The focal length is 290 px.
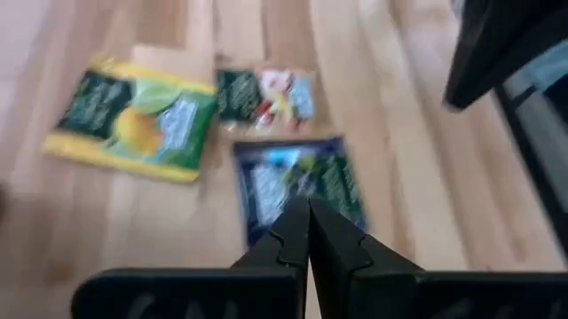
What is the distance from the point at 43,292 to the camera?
11.9 centimetres

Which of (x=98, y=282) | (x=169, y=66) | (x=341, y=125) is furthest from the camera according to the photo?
(x=341, y=125)

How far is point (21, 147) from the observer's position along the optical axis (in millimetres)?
137

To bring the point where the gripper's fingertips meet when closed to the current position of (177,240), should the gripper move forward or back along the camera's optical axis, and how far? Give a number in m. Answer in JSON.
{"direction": "forward", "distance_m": 0.032}

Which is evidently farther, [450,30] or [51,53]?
[450,30]

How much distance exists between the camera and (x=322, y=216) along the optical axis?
87mm

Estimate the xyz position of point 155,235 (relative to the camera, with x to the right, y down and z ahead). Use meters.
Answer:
(-0.064, 0.036, 0.140)

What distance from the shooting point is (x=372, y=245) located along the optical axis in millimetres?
69

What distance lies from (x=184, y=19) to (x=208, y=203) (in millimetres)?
131

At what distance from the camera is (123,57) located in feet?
0.56

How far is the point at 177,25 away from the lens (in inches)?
7.57

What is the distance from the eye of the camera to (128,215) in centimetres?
13.9

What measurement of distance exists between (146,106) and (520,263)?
0.874 ft

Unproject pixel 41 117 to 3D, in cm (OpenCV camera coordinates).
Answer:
(-12.5, -2.3, 14.5)

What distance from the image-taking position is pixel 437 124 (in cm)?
23.0

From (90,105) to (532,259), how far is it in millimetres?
303

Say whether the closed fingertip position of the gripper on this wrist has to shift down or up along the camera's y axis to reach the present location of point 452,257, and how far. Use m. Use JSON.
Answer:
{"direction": "down", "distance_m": 0.043}

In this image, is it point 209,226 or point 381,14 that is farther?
point 381,14

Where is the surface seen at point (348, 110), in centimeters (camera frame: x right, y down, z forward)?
(4.5, -3.7, 20.7)

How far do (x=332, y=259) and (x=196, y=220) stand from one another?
0.10m

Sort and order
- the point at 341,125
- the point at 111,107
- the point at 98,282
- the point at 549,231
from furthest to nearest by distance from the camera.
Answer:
the point at 549,231 > the point at 341,125 > the point at 111,107 > the point at 98,282

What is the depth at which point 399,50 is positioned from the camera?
0.829 ft

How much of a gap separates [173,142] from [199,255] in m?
0.06

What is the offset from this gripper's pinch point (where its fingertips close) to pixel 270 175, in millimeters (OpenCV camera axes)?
(-19, -12, 55)

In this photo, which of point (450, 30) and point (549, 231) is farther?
point (450, 30)

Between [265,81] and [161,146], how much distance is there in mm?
79

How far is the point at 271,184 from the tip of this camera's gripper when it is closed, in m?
0.06
